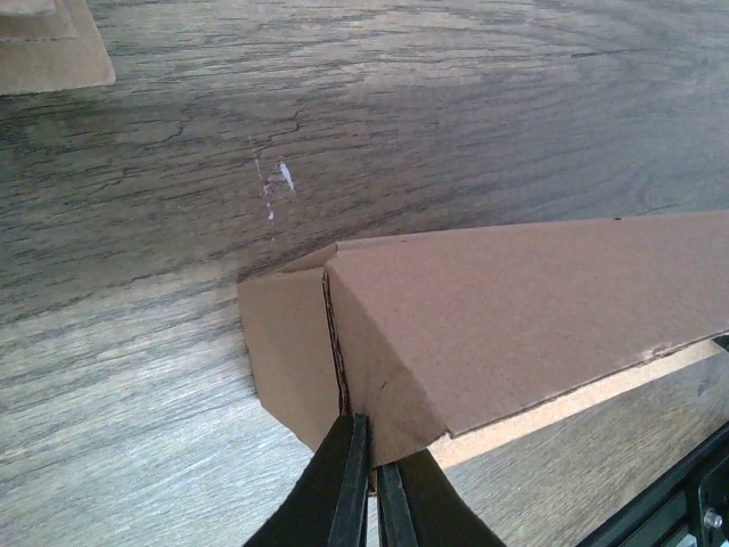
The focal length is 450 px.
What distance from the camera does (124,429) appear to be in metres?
0.158

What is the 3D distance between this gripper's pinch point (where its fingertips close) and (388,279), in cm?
3.5

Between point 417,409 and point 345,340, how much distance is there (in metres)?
0.028

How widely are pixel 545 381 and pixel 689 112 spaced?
339mm

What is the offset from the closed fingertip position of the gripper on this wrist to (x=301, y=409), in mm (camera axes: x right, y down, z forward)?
(-21, 5, 38)

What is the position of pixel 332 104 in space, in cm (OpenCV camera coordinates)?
(-1.6, -7.3, 18.9)

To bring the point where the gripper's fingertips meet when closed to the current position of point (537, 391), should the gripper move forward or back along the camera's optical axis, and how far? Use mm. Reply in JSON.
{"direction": "back", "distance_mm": 17}

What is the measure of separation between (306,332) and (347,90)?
121mm

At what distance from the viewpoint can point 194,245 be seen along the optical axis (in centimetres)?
16.6

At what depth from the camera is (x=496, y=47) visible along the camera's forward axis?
0.229m

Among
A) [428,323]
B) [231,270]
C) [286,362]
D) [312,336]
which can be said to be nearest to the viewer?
[428,323]

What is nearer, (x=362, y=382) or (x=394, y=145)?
(x=362, y=382)

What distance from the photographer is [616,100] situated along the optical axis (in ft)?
0.911

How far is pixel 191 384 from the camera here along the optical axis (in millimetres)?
169

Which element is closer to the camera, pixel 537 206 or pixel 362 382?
pixel 362 382

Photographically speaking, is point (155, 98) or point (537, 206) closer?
point (155, 98)

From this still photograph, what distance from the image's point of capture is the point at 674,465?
0.342 meters

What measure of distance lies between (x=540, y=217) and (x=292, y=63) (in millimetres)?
156

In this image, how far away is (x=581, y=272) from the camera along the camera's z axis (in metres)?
0.118

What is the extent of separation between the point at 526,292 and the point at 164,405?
0.443 ft

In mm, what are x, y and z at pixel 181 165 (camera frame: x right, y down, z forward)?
(-69, -41, 162)

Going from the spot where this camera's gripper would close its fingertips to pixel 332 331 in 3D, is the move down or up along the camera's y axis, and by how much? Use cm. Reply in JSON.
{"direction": "up", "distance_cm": 2.2}

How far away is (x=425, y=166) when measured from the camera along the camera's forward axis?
0.698 ft

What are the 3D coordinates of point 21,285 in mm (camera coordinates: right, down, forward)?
(-112, 3, 142)

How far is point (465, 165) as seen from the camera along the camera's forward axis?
224mm

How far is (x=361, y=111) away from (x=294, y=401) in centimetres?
12.7

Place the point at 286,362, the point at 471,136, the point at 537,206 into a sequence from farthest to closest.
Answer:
the point at 537,206 > the point at 471,136 > the point at 286,362
